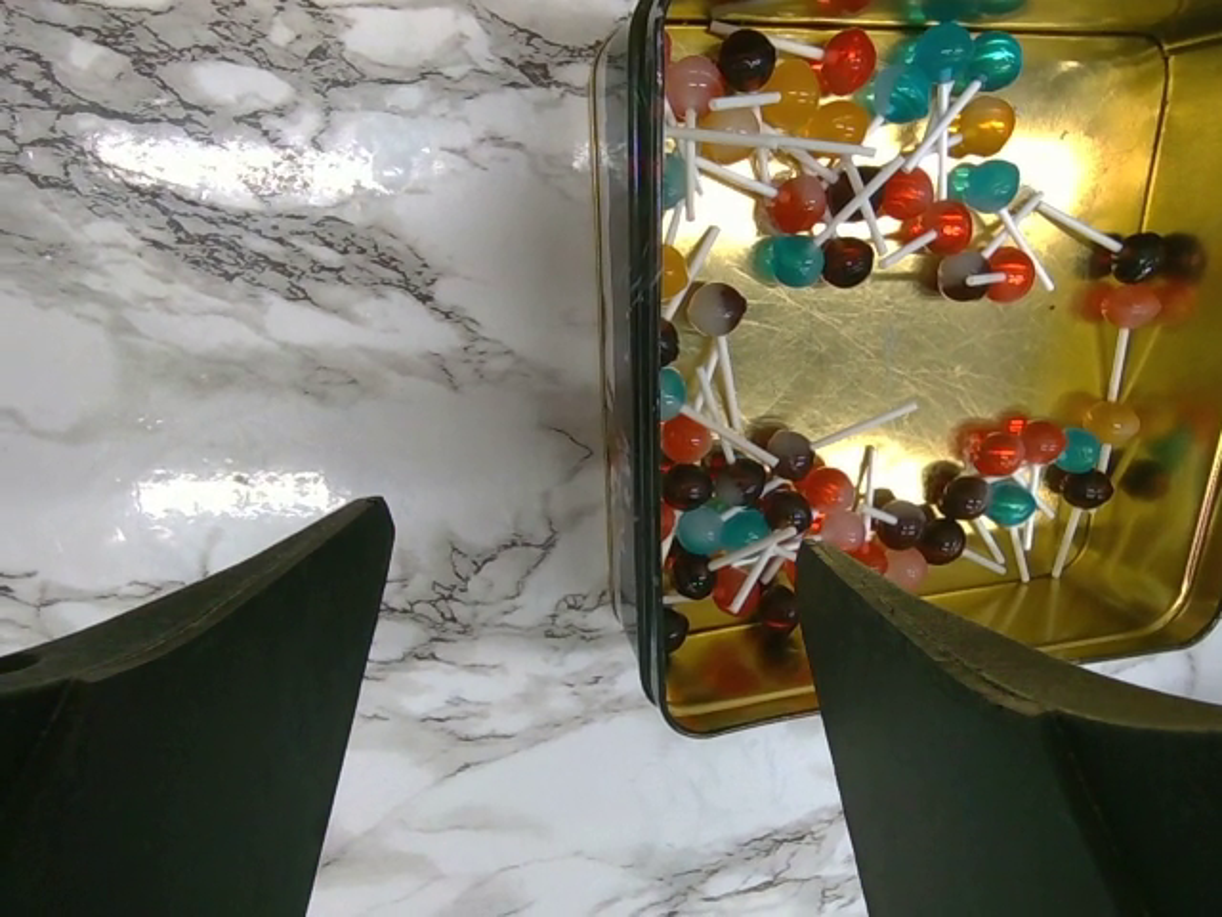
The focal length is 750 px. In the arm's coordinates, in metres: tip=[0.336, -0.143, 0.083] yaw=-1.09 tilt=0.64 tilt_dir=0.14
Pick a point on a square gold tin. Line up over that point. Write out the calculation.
Square gold tin: at (1117, 138)
Going straight down, the gripper lands at: (536, 472)
Offset right in the picture ≈ 0.172 m
Offset up in the picture ≈ 0.091 m
Picture right, in the arm's axes = (cos(yaw), sin(yaw)) = (cos(-1.09), sin(-1.09)) = (0.462, -0.887)
Picture up, in the arm's axes = (-sin(yaw), cos(yaw)) = (0.887, 0.462)
Move = offset right * picture right + offset up * picture up = 0.172 * (0.462, -0.887) + 0.091 * (0.887, 0.462) = (0.160, -0.111) m
Goal = tip + move = (0.336, -0.143) + (0.160, -0.111) = (0.496, -0.254) m
Length of the move = sqrt(0.160^2 + (-0.111)^2) = 0.195 m
Already lined up (within 0.02 m)? 0.195 >= 0.02, so no
